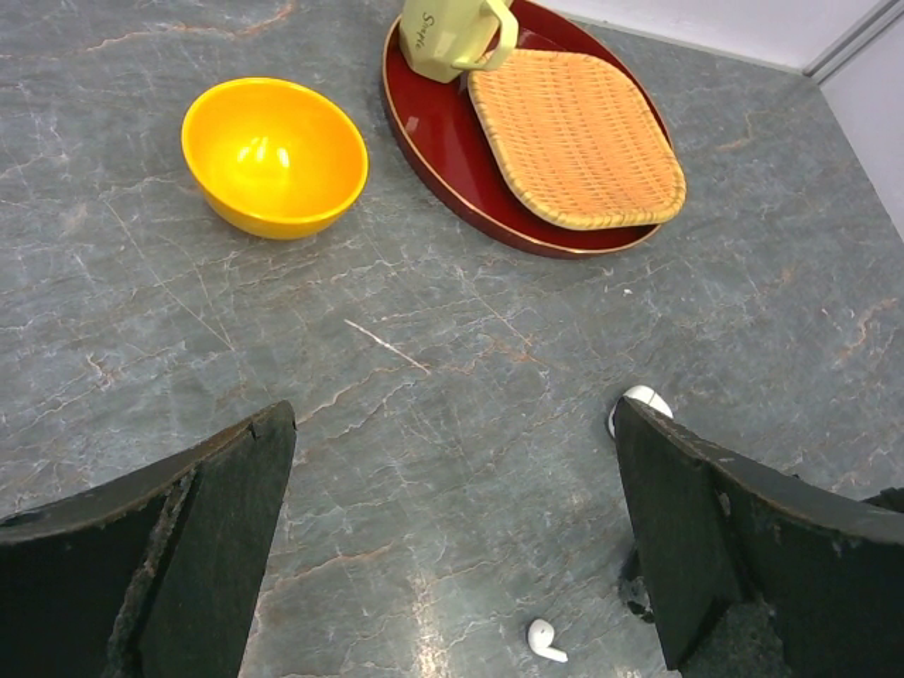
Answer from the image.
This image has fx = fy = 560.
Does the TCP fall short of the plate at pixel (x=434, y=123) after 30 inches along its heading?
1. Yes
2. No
2
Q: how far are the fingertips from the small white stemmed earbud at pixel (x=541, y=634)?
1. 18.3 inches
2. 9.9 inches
2
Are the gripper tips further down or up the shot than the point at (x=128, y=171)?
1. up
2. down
2
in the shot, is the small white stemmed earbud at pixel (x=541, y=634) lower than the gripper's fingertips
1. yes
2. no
1
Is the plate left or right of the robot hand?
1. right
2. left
2
